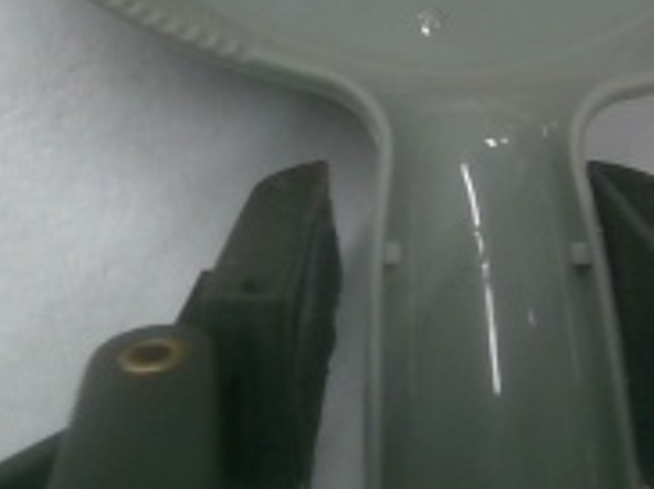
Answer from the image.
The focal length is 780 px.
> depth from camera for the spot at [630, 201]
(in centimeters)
~8.7 cm
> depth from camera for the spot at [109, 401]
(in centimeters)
~6.5 cm
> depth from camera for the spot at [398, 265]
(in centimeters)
~8.7 cm
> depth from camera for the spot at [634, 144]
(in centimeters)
~12.9 cm
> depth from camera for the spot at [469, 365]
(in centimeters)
~8.0 cm
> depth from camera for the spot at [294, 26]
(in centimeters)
~12.8 cm
